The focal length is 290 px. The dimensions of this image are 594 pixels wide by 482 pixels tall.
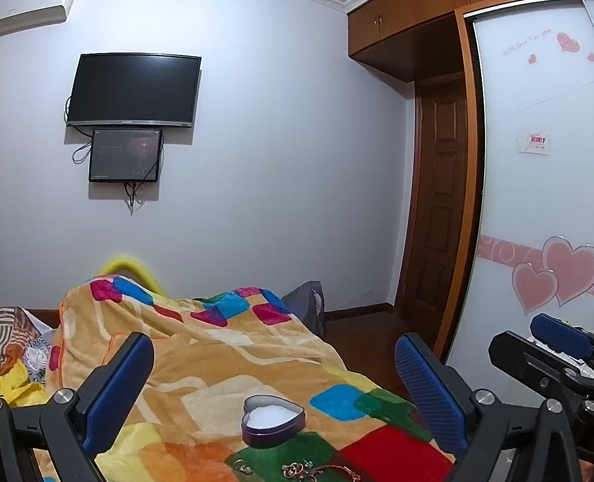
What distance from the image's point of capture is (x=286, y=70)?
1.674 m

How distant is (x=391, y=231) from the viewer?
235.0cm

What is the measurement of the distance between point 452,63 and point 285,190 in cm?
156.7

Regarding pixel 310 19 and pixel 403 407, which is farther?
pixel 310 19

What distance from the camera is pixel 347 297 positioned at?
225.2 centimetres

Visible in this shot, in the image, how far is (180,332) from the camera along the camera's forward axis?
65.9cm

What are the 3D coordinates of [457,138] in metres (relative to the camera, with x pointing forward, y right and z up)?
(1.802, 1.194, 0.758)

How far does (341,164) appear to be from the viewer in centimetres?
198.9

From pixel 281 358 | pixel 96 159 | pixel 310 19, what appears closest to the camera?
pixel 281 358

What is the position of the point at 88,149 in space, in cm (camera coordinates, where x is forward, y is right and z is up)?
(122.3, -112.9, 51.9)

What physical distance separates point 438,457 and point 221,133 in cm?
171.4

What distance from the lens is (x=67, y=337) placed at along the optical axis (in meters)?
0.559

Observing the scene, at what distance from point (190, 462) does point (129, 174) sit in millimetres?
1427

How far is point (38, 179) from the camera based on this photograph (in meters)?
1.095

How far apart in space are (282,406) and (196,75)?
162.4 centimetres

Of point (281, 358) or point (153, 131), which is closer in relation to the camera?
point (281, 358)

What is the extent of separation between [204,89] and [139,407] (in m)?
1.630

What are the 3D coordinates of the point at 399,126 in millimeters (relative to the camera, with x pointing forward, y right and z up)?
(2204, 876, 967)

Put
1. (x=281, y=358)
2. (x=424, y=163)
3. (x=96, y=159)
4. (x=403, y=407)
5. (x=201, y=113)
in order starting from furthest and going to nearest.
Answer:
(x=424, y=163) → (x=201, y=113) → (x=96, y=159) → (x=281, y=358) → (x=403, y=407)

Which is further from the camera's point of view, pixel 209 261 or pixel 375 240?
pixel 375 240

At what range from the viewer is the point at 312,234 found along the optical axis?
1.981 metres

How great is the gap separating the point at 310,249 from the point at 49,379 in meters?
1.726

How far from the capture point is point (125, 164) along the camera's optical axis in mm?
1283
